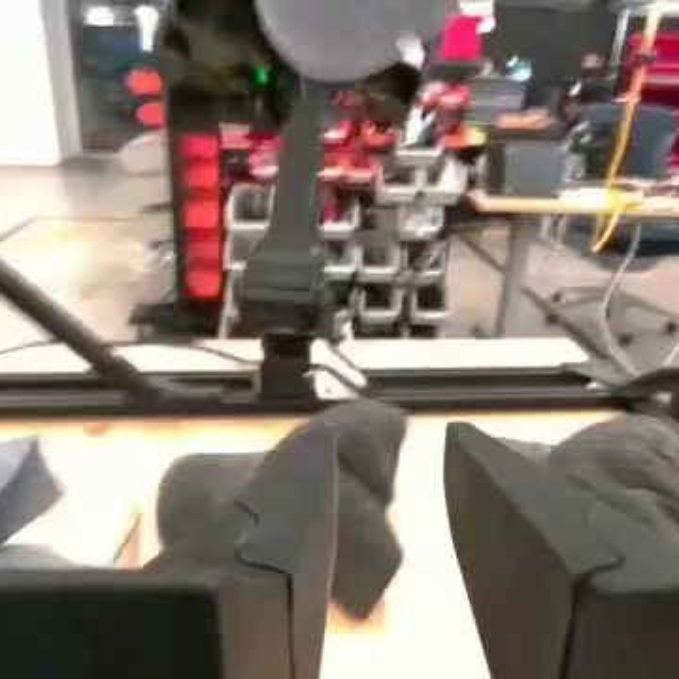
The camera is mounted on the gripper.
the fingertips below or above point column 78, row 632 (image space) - Above
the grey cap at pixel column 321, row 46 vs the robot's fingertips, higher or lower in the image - Higher
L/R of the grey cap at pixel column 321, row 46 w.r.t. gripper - Left
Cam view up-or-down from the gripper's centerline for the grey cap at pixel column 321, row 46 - Up
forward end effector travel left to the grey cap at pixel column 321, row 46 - 217 mm
